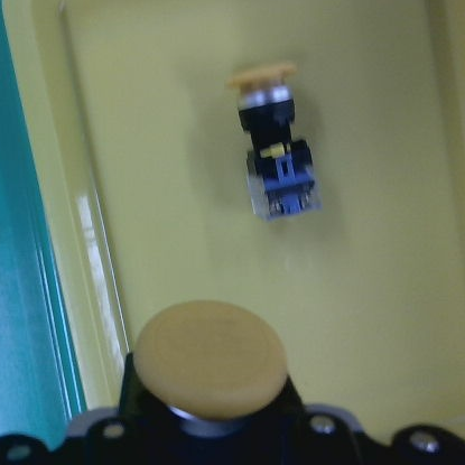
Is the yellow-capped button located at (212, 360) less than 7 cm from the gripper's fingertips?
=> yes
